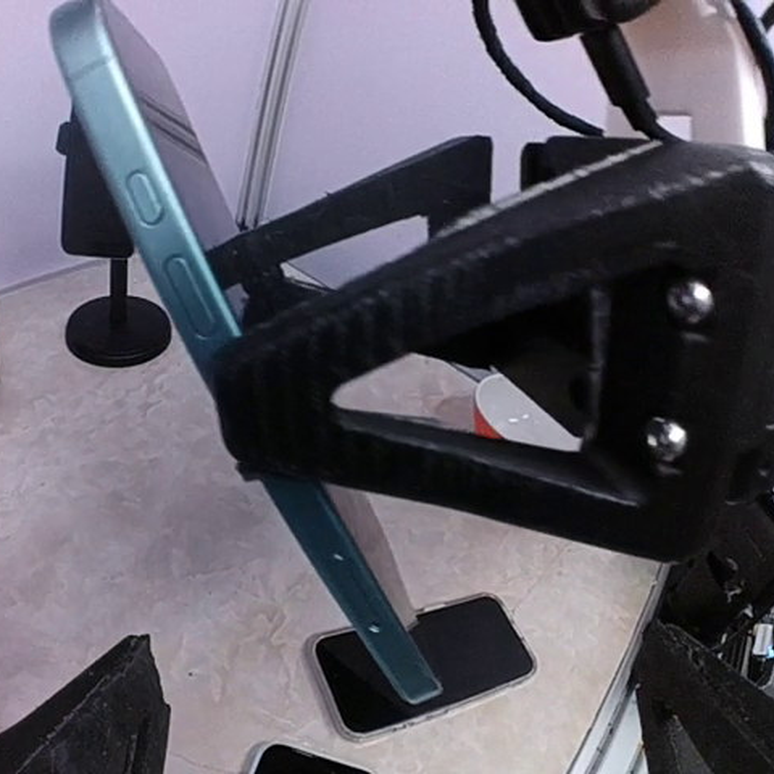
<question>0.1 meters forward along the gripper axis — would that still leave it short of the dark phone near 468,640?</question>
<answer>yes</answer>
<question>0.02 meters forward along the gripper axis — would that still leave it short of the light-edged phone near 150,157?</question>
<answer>no</answer>
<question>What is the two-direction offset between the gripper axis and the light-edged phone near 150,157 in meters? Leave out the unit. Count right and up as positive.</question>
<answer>-0.032, +0.085</answer>
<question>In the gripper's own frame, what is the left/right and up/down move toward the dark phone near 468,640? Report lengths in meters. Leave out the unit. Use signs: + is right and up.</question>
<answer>+0.052, -0.232</answer>
